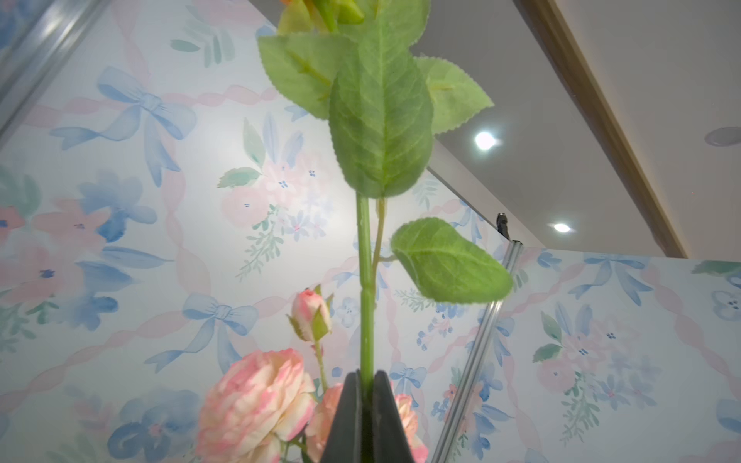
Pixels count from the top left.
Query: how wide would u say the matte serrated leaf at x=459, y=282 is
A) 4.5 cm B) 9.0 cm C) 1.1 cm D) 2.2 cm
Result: D
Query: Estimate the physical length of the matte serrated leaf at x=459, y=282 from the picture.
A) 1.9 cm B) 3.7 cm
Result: B
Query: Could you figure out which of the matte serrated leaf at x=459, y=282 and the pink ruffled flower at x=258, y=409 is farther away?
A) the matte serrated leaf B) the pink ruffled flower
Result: B
